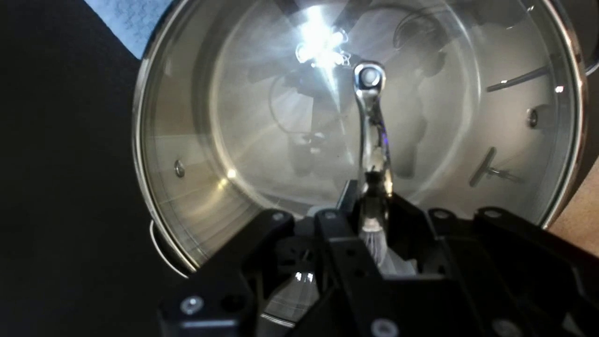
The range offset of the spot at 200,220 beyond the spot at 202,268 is 15cm.
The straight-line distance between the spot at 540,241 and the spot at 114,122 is 33cm.
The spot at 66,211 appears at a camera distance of 35cm.
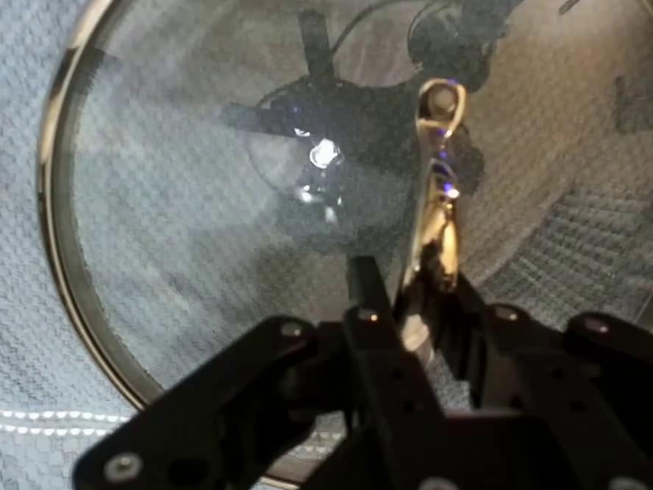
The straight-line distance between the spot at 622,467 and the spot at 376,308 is 7cm.
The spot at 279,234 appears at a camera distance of 21cm.
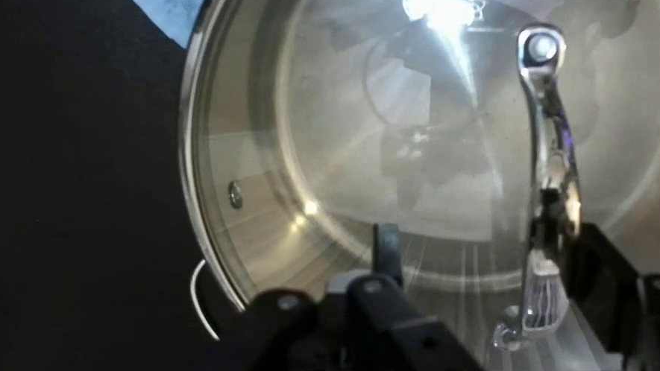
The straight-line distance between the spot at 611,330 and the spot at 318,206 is 20cm.
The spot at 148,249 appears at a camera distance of 37cm.
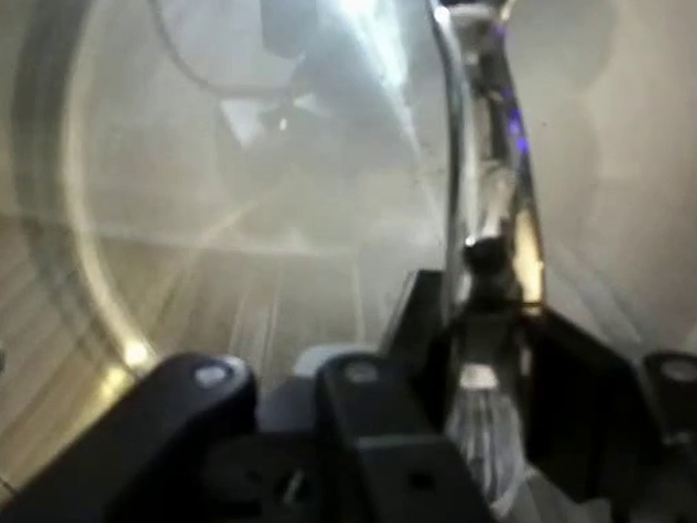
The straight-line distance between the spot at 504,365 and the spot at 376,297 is 17cm.
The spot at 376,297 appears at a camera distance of 31cm.
